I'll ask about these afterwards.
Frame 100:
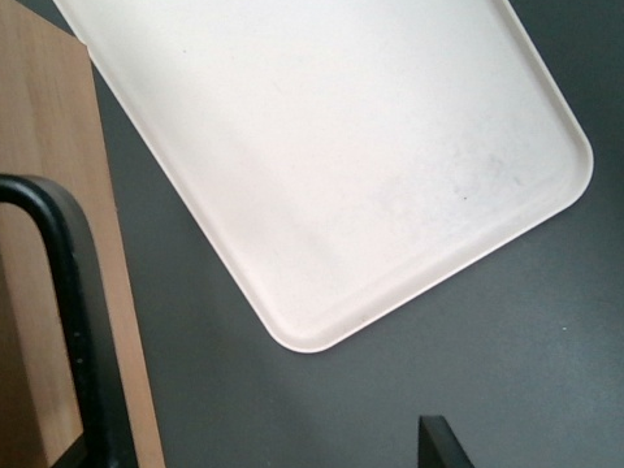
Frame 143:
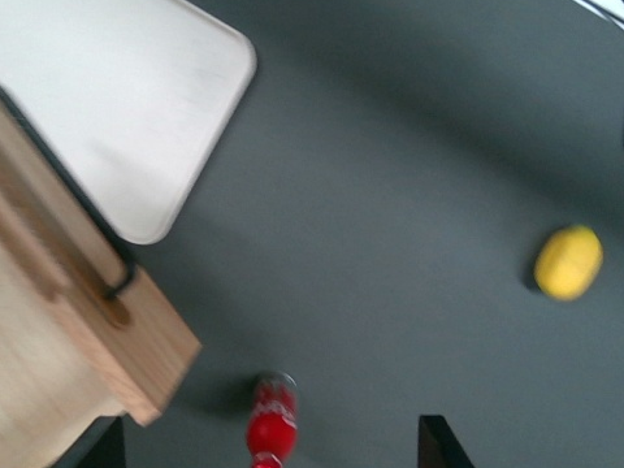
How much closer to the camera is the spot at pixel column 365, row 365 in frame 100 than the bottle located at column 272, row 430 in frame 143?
9.6 cm

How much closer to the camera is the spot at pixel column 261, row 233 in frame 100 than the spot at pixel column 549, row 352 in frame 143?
24.2 cm

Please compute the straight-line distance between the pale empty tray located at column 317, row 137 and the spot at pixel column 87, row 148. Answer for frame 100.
Roughly 18.1 cm

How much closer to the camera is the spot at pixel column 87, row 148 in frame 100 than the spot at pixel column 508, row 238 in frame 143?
37.1 cm

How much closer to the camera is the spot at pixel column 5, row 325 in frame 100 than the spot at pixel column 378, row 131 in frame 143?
44.2 cm

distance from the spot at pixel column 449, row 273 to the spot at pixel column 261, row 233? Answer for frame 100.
Roughly 14.6 cm

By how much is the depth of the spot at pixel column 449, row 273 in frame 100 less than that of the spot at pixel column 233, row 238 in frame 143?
20.9 cm

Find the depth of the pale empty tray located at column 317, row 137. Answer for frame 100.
Roughly 37.4 cm

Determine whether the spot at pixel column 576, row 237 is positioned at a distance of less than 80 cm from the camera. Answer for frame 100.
Yes

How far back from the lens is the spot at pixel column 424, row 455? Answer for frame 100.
Roughly 12.5 cm

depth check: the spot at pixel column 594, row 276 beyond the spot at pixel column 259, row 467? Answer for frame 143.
Yes

